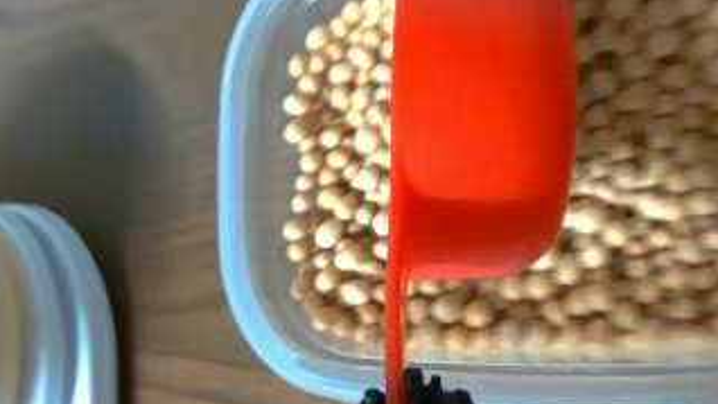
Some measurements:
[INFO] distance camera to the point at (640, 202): 15.8 centimetres
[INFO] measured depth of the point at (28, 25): 40.7 centimetres
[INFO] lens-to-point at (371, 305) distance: 18.2 centimetres
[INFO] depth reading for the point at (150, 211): 32.5 centimetres
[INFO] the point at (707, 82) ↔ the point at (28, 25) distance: 36.8 centimetres
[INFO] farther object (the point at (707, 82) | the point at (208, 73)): the point at (208, 73)
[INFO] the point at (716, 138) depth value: 15.0 centimetres
